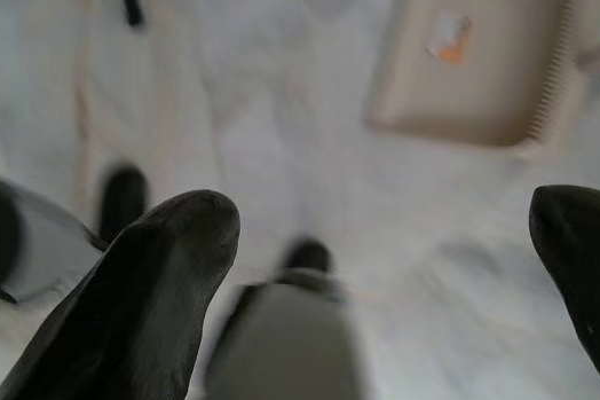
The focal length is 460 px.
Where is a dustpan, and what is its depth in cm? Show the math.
Pixel: (487, 47)
Edges: (390, 18), (574, 67)
Size in the image = sqrt((574 - 390)^2 + (67 - 18)^2) = 190 px
Actual size: about 23.6 cm
Distance = focal length * actual size / size in the image = 460 * 23.6 / 190 = 57.1 cm
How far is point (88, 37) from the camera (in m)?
0.653
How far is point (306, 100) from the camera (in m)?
0.642
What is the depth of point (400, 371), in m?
0.636
